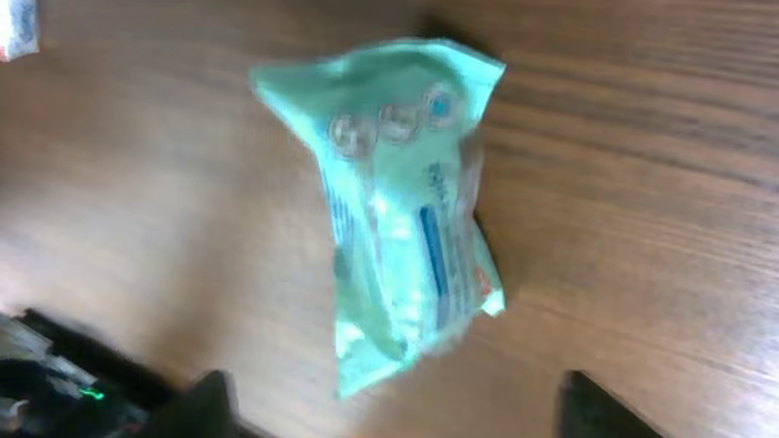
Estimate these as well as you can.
For the TCP to aim directly at the teal packet at (379,105), the required in-plane correction is three millimetres left and thirty-four millimetres up.
The remaining forward travel before the fingers are even with the teal packet at (379,105) is eighty-seven millimetres.
